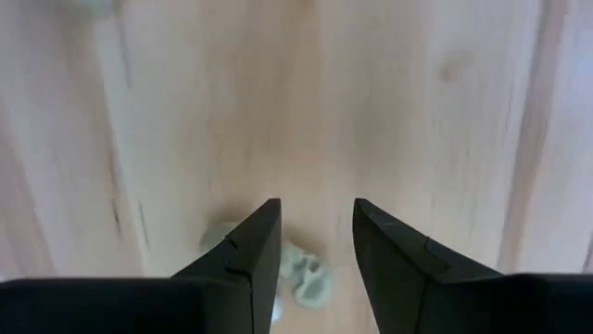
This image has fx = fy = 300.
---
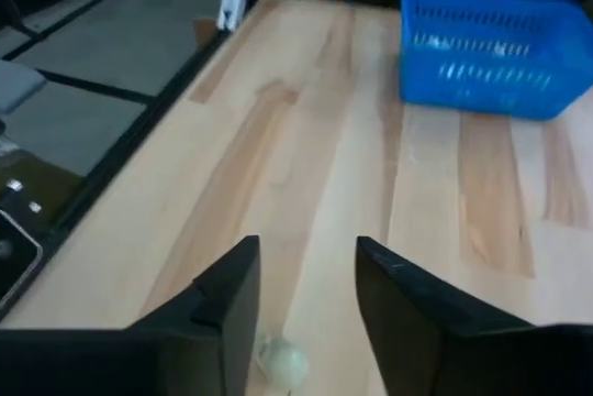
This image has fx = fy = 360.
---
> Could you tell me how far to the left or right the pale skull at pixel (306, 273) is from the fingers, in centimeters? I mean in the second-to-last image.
Left 0.5 cm
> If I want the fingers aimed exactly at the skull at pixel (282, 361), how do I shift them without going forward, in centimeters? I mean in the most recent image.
Left 1.0 cm; down 7.0 cm
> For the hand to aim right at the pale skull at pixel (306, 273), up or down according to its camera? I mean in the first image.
Down
